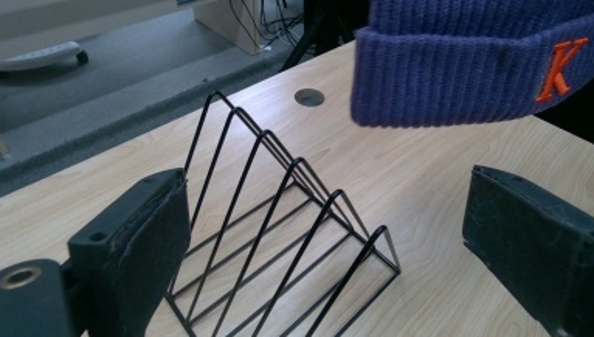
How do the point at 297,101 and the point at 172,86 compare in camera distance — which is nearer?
the point at 297,101

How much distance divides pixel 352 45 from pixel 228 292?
0.532 metres

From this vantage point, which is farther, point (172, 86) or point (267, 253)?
point (172, 86)

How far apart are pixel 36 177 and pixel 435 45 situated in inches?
54.08

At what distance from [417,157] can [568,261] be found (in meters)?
0.416

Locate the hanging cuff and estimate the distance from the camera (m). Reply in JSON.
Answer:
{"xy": [492, 72], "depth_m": 0.179}

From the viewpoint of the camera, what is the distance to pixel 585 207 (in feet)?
1.367

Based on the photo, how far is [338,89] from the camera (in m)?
0.560

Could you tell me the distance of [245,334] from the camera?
0.298m

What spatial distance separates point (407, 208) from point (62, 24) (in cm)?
128.5

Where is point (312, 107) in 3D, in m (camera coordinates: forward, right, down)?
(0.524, 0.024, -0.094)

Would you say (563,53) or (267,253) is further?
(267,253)

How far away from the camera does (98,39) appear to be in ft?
5.840

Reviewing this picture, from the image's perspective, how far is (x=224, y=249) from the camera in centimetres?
35.3

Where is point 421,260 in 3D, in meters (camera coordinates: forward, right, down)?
(0.357, 0.131, 0.096)

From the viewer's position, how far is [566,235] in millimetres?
64

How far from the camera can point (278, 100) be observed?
53.1cm

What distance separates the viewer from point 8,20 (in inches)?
39.74
